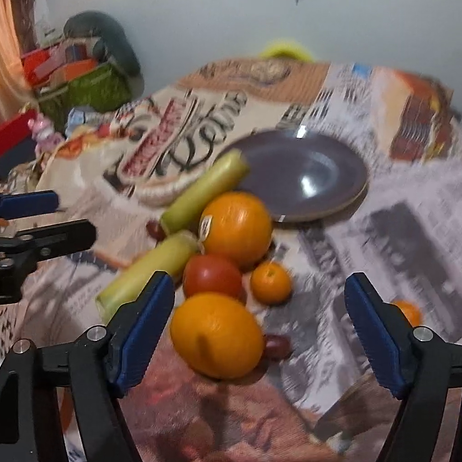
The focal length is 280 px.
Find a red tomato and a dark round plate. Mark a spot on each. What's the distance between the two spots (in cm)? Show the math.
Red tomato: at (206, 272), depth ≈ 20.3 cm
Dark round plate: at (305, 175), depth ≈ 35.3 cm
Offset in the image plane ≈ 13.2 cm
Depth offset = 35.3 − 20.3 = 15.0 cm
Distance = √(offset in the image plane² + depth offset²) = √(13.2² + 15.0²) = 20.0 cm
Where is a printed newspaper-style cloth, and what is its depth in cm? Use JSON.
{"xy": [437, 235], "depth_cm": 26.2}
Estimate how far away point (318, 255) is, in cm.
25.9
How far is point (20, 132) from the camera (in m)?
0.77
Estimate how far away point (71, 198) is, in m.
0.38
